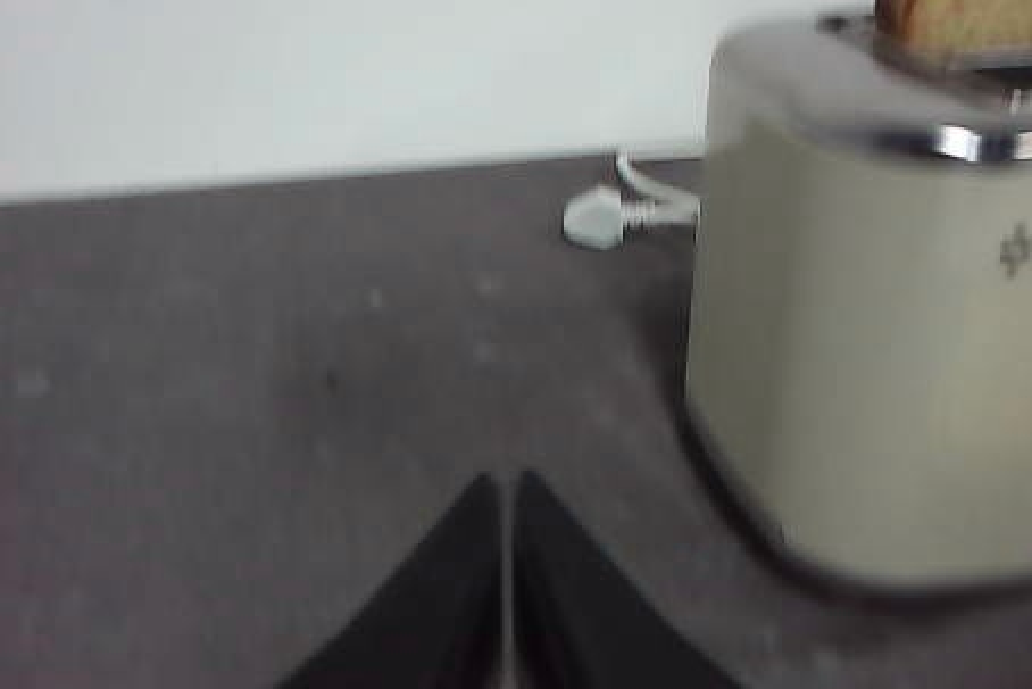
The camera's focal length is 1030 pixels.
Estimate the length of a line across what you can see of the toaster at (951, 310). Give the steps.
True size ≈ 18.0 cm
Edge pixels: (951, 51), (951, 587)
Apparent size = 587 − 51 = 536 px
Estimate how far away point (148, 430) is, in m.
0.47
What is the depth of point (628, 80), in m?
0.79
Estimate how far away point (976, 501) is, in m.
0.33
